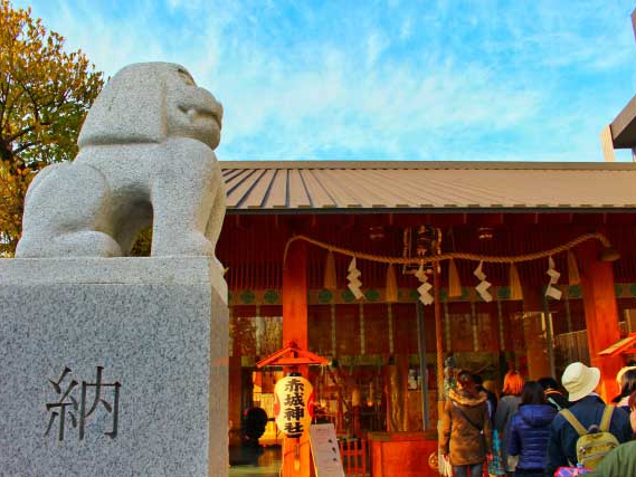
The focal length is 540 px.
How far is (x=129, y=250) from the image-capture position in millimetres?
3056

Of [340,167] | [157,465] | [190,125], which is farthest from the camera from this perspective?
[340,167]

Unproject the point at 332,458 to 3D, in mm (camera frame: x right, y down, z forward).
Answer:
(173, 2612, 6455)

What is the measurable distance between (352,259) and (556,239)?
3.11 meters

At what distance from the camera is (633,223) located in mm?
7382

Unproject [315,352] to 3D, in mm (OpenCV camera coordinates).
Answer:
(-36, 1908, 9111)

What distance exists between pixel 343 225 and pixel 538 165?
24.5ft

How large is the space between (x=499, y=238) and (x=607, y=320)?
1.93 metres

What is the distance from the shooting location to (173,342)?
7.91 feet

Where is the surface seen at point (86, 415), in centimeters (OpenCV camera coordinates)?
(-98, 75, 233)

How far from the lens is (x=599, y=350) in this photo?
717cm

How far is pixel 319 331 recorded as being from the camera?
358 inches

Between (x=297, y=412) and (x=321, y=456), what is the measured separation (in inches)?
23.3

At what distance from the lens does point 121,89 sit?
111 inches

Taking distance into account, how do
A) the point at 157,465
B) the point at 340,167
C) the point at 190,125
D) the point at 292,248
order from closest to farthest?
the point at 157,465 → the point at 190,125 → the point at 292,248 → the point at 340,167

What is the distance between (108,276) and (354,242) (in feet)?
19.5

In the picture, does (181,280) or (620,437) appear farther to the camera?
(620,437)

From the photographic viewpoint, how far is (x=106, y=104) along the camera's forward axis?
2.84 meters

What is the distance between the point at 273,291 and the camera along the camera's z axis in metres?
8.94

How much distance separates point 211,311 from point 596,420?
2.31 meters

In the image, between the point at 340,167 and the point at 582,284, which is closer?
the point at 582,284

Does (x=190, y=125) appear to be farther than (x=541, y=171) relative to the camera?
No

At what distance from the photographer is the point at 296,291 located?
6978 millimetres
